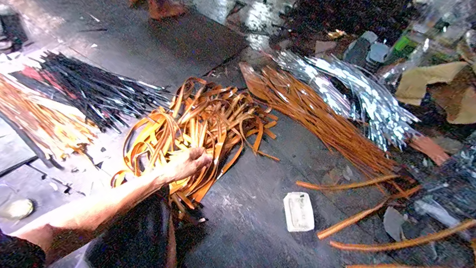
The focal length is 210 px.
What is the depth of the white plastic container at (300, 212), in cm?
61.9
